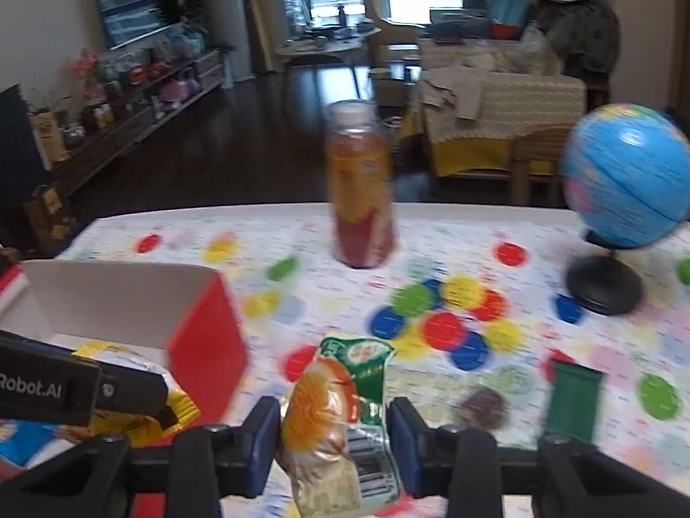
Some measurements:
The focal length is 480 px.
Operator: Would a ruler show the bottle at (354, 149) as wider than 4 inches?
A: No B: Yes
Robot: A: No
